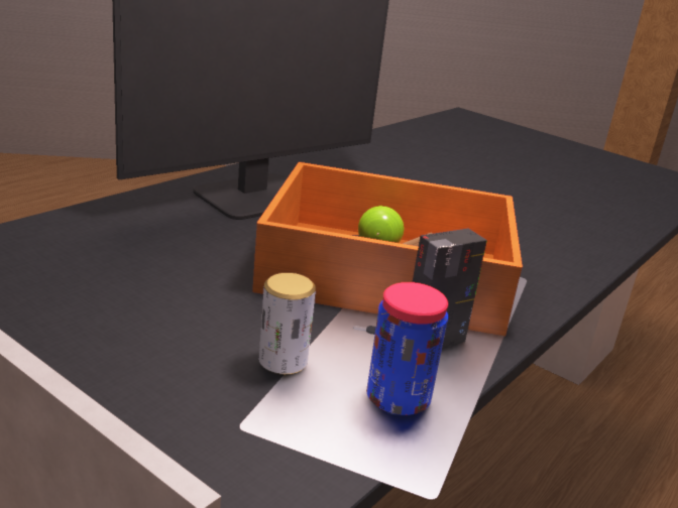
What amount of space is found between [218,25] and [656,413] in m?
2.060

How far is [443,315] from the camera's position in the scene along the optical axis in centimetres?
88.0

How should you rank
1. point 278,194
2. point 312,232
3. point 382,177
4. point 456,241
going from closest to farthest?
point 456,241
point 312,232
point 278,194
point 382,177

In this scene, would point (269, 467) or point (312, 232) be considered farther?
point (312, 232)

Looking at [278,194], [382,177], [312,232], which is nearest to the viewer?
[312,232]

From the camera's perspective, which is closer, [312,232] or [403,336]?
[403,336]

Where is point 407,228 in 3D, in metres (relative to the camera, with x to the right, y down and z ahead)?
(0.129, -0.049, 1.391)

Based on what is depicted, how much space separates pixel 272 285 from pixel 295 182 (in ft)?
1.344

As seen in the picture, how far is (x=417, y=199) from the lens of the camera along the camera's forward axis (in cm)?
136.3

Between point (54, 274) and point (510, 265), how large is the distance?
2.274ft

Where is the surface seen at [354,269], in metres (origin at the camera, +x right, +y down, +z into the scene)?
(0.024, 0.024, 1.121)

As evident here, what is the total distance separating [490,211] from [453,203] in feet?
0.230

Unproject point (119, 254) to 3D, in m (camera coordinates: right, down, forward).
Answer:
(-0.363, 0.001, 1.233)

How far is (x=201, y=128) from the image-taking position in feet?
4.481

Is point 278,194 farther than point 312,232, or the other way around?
point 278,194

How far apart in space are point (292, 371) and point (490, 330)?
1.098 ft

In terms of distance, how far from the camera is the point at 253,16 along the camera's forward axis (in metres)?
1.340

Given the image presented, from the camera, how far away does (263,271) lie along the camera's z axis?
1148mm

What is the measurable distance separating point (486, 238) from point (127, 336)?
68.2 cm

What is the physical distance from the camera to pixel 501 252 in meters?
1.257

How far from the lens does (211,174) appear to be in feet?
5.275

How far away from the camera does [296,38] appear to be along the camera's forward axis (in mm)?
1419

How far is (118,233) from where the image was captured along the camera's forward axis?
1.304m
